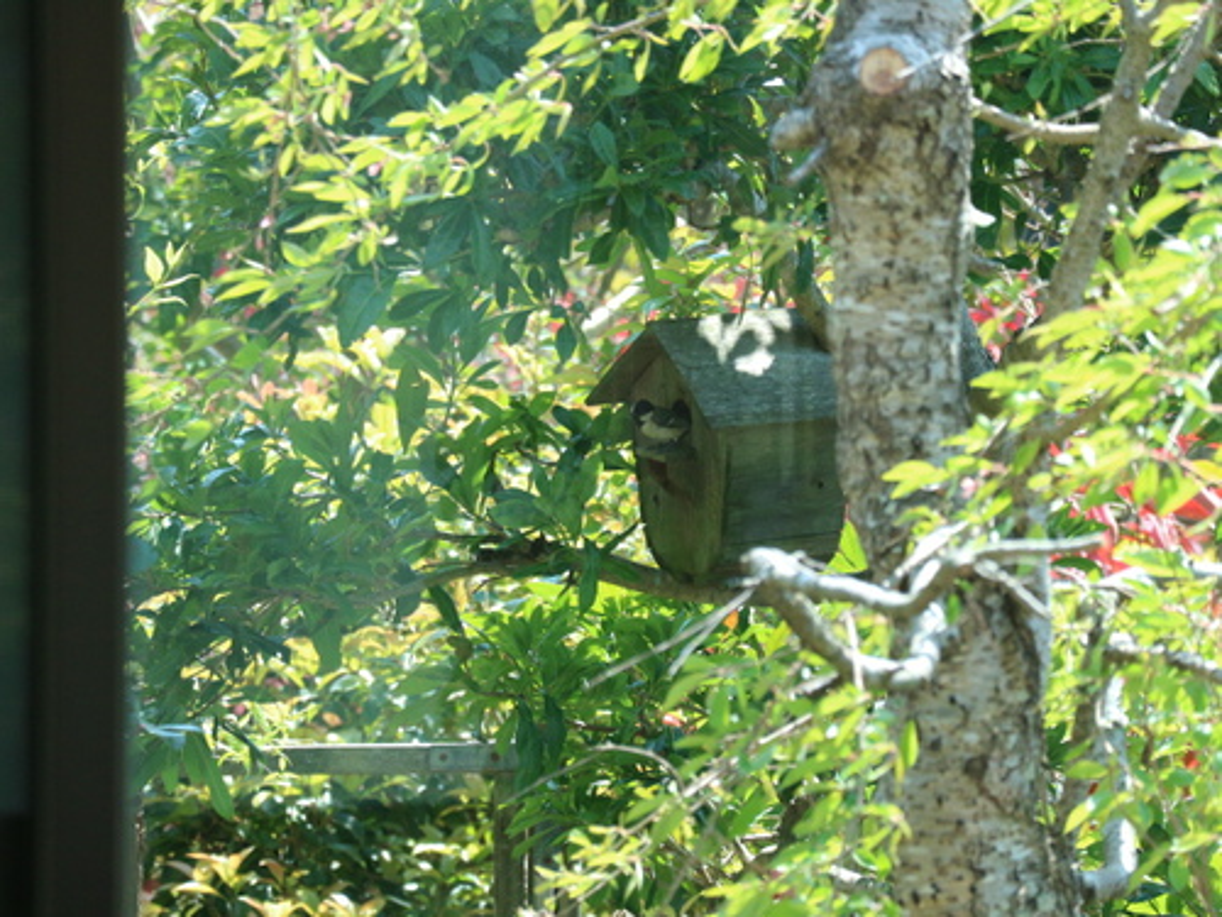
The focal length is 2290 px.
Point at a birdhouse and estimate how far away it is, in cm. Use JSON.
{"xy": [729, 438], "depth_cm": 207.5}
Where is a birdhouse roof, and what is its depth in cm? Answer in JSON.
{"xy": [731, 368], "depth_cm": 210.4}
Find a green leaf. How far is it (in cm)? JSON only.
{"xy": [206, 773], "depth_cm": 217.8}
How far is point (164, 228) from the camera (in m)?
2.21
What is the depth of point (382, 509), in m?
2.20
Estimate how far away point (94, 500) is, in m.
1.60
